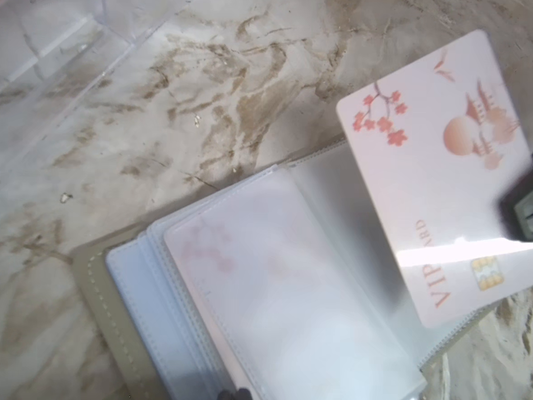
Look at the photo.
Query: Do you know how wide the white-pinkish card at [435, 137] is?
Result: 5.7 centimeters or so.
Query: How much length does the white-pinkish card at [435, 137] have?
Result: I'd put the white-pinkish card at [435, 137] at 8.6 centimeters.
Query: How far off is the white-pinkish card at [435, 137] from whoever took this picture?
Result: Its depth is about 11.0 centimeters.
